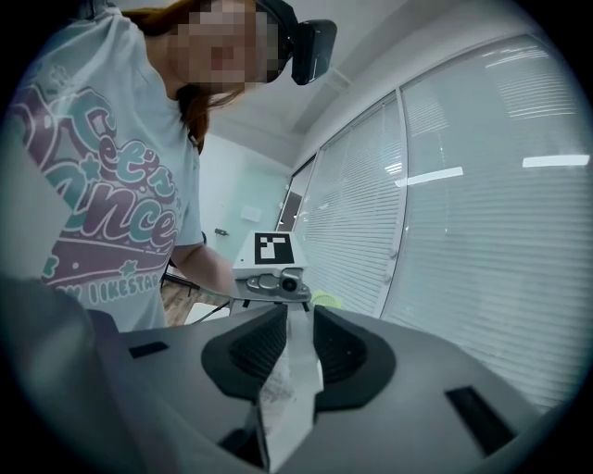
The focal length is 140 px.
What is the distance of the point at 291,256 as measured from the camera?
180mm

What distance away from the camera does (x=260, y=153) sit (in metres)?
2.209

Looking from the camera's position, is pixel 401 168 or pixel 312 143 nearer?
pixel 401 168

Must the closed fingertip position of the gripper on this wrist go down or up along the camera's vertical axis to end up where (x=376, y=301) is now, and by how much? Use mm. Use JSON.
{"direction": "down", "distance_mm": 194}

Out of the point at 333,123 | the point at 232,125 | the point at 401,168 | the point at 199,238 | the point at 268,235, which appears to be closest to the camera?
the point at 268,235

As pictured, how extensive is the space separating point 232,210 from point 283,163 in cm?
124.8

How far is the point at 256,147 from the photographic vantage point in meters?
2.175

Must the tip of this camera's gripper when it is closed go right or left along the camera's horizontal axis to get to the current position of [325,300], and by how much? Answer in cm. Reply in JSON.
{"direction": "right", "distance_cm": 10.8}

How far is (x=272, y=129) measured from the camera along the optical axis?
2.284m

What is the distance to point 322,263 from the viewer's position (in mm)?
870

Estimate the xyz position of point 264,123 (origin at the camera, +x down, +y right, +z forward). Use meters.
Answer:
(-2.211, -0.697, 2.220)

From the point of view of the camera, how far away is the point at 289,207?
2.296 m

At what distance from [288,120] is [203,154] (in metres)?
1.664

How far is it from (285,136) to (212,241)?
2.344m

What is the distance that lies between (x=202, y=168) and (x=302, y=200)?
1.825 metres

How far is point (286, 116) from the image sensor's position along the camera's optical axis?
2.141m

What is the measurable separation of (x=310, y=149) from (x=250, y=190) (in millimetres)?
1131

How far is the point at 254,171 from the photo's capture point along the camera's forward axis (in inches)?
85.38

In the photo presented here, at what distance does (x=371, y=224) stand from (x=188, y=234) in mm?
691

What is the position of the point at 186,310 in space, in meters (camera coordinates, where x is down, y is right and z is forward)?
(0.946, -1.475, 1.392)

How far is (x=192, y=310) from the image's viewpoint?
35.5 cm

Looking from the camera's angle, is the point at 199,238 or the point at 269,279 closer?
the point at 269,279

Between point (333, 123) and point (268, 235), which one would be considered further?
point (333, 123)

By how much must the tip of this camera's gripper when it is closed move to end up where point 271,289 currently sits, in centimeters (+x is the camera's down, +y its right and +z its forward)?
(0.8, -2.7, 5.1)

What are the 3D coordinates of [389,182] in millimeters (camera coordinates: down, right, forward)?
(-264, 428, 582)

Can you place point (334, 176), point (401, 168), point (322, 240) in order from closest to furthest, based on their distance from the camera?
point (401, 168)
point (322, 240)
point (334, 176)

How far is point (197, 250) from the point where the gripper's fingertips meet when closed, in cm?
27.9
